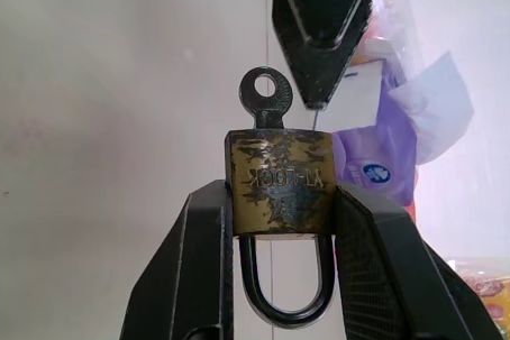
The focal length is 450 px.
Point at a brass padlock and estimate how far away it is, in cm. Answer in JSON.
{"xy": [280, 170], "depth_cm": 9.5}
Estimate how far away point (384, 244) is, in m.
0.069
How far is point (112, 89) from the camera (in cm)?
20.0
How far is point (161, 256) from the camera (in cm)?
7.1
